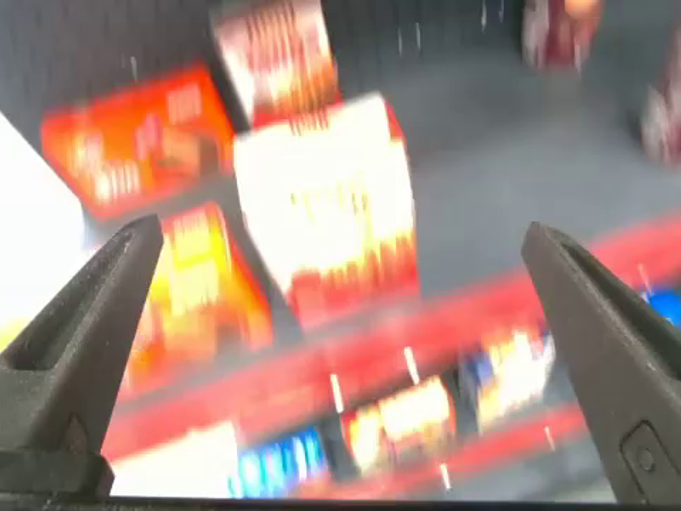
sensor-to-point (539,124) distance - 45.9 cm.
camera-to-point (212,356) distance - 35.7 cm.
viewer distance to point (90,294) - 8.9 cm.
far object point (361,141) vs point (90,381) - Point (361,141).
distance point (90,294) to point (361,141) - 21.4 cm.
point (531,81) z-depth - 50.2 cm.
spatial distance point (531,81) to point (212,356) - 42.3 cm.
